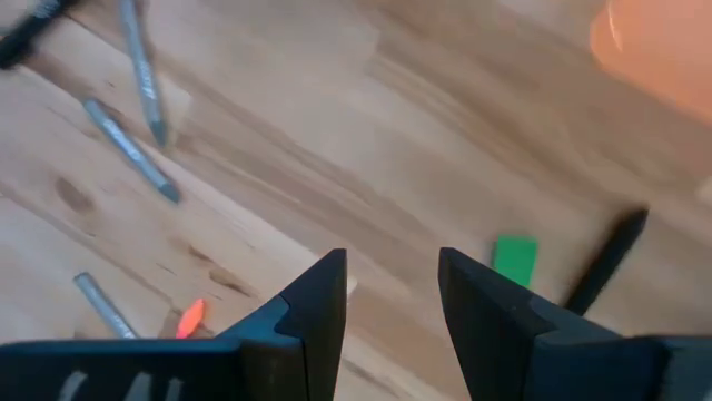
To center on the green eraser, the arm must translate right.
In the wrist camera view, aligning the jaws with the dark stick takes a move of 11.1 cm right and 3.6 cm down.
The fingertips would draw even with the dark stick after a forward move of 6.1 cm.
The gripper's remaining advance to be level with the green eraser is 7.1 cm.
